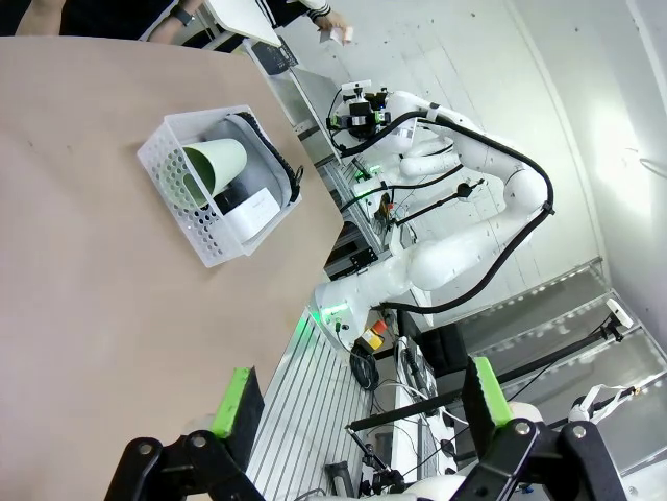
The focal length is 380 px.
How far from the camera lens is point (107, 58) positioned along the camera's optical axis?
45.2 centimetres

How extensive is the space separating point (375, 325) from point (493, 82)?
2254 mm

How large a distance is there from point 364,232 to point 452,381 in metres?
1.373

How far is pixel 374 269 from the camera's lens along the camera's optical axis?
3.430 feet

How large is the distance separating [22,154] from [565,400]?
2923 millimetres

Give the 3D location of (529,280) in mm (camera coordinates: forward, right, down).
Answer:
(3108, 1773, 212)

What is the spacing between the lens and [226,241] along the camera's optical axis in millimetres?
477

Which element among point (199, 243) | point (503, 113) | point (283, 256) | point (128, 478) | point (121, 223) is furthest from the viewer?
point (503, 113)

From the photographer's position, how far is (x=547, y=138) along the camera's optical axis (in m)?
2.531

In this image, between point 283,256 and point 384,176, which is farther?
point 384,176

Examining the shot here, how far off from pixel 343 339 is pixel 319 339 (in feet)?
0.310

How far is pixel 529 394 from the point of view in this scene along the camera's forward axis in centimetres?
235.1

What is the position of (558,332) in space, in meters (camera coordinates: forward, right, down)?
(2.683, 1.834, 0.617)

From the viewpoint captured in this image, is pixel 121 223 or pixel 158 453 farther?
pixel 121 223

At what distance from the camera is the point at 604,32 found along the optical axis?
1.374 m

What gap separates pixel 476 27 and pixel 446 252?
7.654ft

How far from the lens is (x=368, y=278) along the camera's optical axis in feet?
3.417

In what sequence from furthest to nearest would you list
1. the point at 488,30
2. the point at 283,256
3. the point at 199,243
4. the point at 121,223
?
the point at 488,30, the point at 283,256, the point at 199,243, the point at 121,223

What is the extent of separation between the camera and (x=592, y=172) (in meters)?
2.396

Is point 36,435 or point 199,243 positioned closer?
point 36,435

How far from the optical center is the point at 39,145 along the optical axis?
0.310m

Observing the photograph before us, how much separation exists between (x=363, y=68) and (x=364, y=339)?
7.607 ft

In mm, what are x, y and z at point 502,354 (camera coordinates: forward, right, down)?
(2808, 1377, 793)
